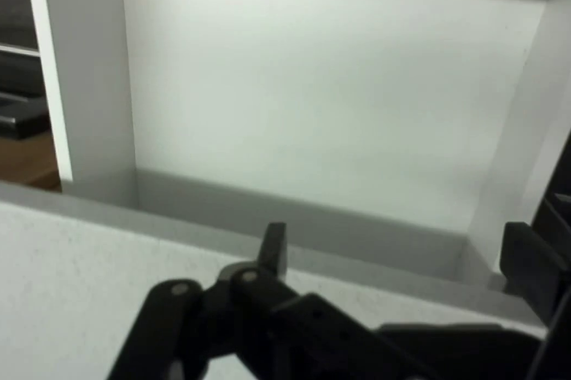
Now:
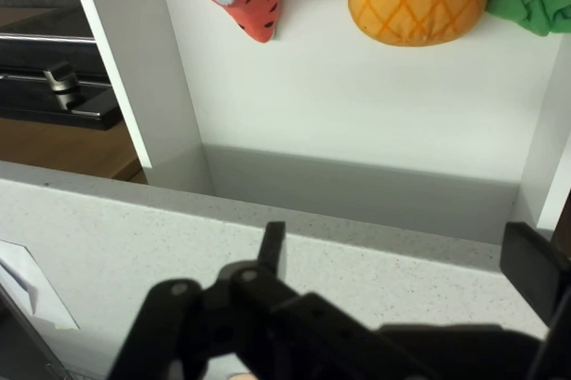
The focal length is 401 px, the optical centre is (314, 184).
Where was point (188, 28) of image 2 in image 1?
[144, 39]
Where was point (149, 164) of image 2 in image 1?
[70, 182]
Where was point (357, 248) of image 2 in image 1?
[316, 280]
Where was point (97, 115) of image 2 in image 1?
[12, 121]
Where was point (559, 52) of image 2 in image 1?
[511, 106]
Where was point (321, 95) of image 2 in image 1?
[278, 127]
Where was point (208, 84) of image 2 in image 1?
[154, 102]
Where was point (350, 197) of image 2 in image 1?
[295, 241]
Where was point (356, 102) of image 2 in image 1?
[314, 138]
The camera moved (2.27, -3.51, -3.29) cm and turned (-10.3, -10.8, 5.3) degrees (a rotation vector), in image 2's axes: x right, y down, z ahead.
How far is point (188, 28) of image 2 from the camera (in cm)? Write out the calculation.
In image 1: (144, 39)
Lens distortion: small
Without the rotation = (144, 39) rotated by (10.3, 10.8, -5.3) degrees = (202, -23)
Disparity in y = -23 - 28 = -51 px
Pixels from centre = -23 - 184 = -207 px
Depth = (focal length * move down - pixels from centre * move ahead) / disparity = (401 * (-3.51) - (-207) * (-3.29)) / (-51) = (-1407.51 - 681.03) / (-51) = -2088.54 / (-51) = 41.0 cm
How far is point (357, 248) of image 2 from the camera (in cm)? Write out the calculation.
In image 1: (316, 280)
Lens distortion: small
Without the rotation = (316, 280) rotated by (10.3, 10.8, -5.3) degrees = (397, 203)
Disparity in y = 203 - 248 = -45 px
Pixels from centre = 203 - 184 = 19 px
Depth = (focal length * move down - pixels from centre * move ahead) / disparity = (401 * (-3.51) - 19 * (-3.29)) / (-45) = (-1407.51 - (-62.51)) / (-45) = -1345 / (-45) = 29.9 cm
